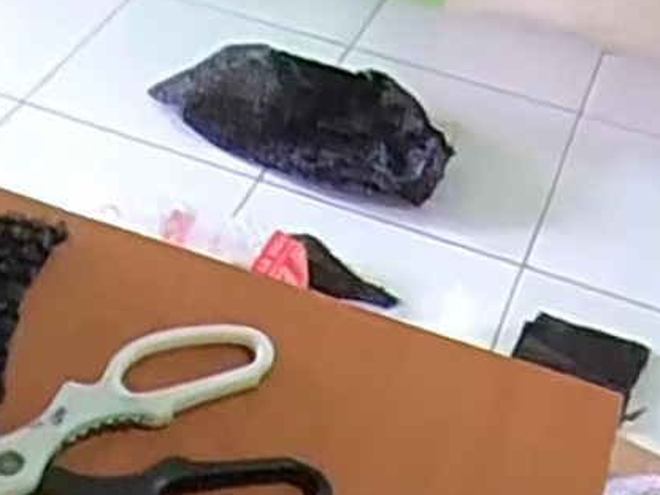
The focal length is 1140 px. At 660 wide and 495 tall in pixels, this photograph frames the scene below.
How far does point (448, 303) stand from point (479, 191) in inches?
7.53

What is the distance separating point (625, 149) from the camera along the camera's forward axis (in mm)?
1844

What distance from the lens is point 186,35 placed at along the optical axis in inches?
79.22

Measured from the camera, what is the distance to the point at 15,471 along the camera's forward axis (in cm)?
41.5

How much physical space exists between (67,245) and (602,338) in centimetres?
110.4

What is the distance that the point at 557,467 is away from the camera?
1.501 ft

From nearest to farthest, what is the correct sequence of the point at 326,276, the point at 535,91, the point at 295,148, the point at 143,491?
the point at 143,491
the point at 326,276
the point at 295,148
the point at 535,91

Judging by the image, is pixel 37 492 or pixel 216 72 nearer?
pixel 37 492

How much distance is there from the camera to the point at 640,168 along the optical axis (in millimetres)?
1823

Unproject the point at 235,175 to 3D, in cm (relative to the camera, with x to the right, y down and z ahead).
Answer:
(-13.9, -10.6, 166.7)

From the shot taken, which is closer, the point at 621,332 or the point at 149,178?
the point at 621,332

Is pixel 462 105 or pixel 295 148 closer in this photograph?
pixel 295 148

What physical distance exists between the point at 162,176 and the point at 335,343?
1226 mm

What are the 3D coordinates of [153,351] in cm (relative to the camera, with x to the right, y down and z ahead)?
(-7.3, 4.3, 46.6)

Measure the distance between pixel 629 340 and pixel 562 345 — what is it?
0.330 ft

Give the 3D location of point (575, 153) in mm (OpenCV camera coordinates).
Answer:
(385, -149, 1807)

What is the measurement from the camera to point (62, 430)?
42.9 cm

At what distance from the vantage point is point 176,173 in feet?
5.51

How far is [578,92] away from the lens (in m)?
1.89

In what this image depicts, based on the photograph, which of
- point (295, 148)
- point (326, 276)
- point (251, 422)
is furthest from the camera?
point (295, 148)

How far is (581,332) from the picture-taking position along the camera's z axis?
4.927 feet

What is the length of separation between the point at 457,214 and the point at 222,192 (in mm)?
343

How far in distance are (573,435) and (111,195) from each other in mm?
1301
